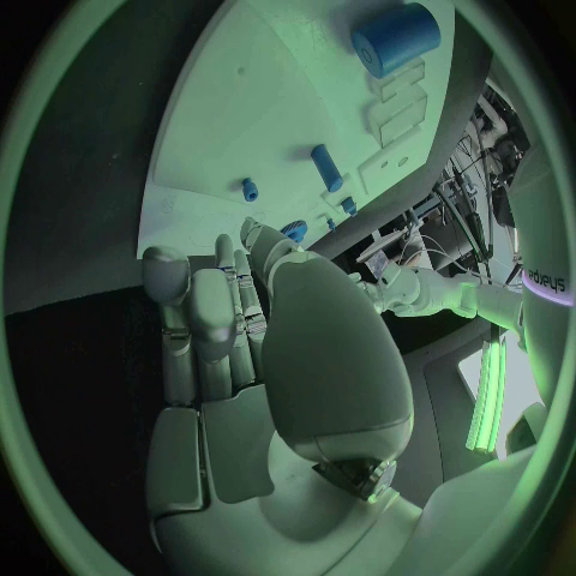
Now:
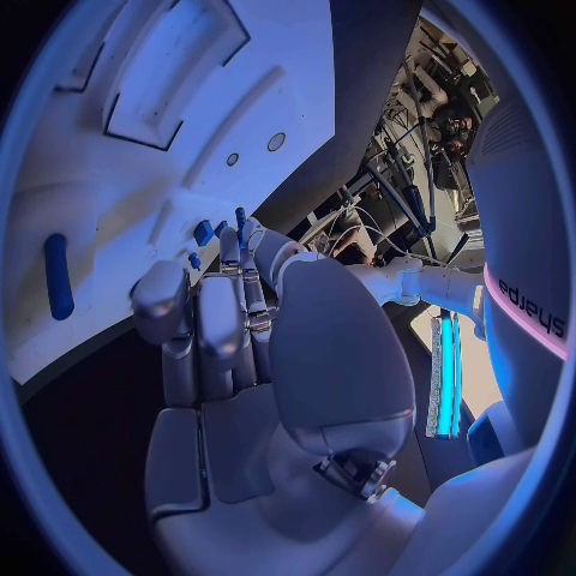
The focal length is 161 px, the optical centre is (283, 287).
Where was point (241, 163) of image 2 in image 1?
[385, 169]
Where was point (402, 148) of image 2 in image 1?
[467, 177]
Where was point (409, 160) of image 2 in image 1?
[472, 190]
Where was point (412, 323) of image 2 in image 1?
[460, 365]
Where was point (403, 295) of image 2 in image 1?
[462, 306]
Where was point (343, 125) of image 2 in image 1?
[432, 155]
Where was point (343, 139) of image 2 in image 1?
[429, 166]
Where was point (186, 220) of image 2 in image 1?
[345, 191]
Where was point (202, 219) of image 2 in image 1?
[350, 195]
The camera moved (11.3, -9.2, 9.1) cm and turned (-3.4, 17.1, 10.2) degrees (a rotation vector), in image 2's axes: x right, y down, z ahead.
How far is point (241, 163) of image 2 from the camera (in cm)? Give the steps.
Same point in image 1: (385, 169)
Lens distortion: too large to triangulate
Estimated depth ≈ 14.3 cm
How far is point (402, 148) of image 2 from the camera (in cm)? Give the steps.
Same point in image 1: (467, 177)
Lens distortion: too large to triangulate
Estimated depth ≈ 91.5 cm
